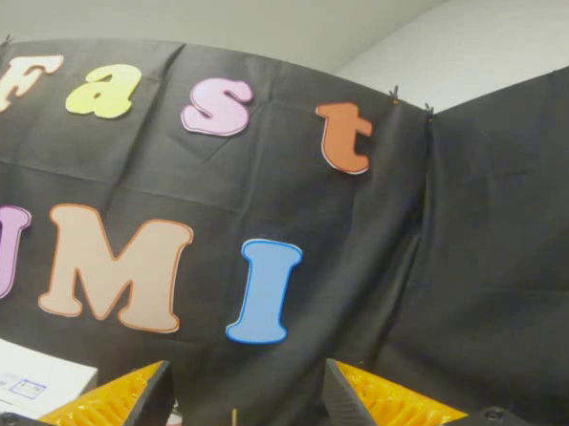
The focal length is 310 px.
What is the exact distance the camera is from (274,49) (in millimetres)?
1966

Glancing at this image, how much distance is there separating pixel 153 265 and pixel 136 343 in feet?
0.75

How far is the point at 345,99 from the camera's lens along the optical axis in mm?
943

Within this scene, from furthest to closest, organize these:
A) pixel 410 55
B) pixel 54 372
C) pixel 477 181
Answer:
pixel 410 55, pixel 477 181, pixel 54 372

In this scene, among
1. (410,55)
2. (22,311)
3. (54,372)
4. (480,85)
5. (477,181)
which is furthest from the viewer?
(410,55)

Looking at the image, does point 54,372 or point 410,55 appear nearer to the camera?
point 54,372

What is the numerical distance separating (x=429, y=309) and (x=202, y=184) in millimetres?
705

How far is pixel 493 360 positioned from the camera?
1.542ft

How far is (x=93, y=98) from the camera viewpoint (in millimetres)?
706

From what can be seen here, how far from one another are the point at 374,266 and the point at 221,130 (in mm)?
602

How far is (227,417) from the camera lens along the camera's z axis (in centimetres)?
63.6

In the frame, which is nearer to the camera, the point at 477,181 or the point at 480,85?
the point at 477,181

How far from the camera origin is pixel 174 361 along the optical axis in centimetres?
62.5

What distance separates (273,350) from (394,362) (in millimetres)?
345

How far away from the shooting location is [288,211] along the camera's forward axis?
803 millimetres

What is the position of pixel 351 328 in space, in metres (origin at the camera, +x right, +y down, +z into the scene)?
(0.198, 0.366, 0.795)

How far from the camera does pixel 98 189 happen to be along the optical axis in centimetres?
66.2

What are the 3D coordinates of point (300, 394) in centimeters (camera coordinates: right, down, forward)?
(6.1, 57.6, 72.0)

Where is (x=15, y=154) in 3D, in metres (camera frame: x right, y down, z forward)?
(-0.732, -0.208, 0.583)

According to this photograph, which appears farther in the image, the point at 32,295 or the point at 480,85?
the point at 480,85

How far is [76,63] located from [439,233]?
1.25m

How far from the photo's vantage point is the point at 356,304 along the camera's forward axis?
793mm

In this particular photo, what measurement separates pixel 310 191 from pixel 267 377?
1.910 ft
